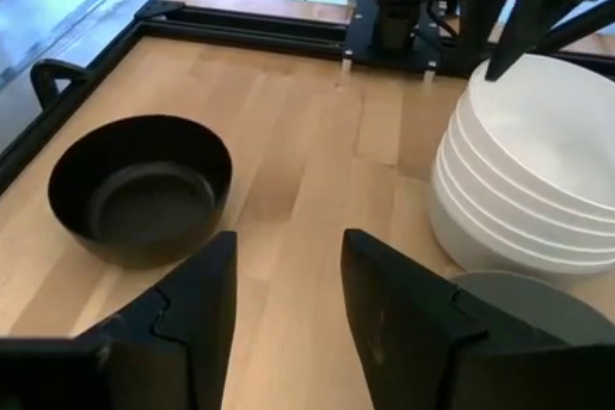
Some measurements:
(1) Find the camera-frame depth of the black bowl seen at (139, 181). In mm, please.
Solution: Depth: 462 mm.
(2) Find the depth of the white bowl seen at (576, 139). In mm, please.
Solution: Depth: 357 mm.
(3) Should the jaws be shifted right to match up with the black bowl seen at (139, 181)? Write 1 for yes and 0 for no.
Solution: 0
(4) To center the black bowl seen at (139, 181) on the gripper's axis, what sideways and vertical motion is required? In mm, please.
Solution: Shift 122 mm left and 109 mm down.
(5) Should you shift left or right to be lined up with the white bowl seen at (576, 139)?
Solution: right
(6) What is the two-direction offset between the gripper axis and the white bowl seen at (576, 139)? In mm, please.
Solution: Move 249 mm right and 40 mm down.
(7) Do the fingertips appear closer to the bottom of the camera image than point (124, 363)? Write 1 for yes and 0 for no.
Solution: 0.
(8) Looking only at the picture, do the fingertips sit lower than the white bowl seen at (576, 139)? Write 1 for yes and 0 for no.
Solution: 1.
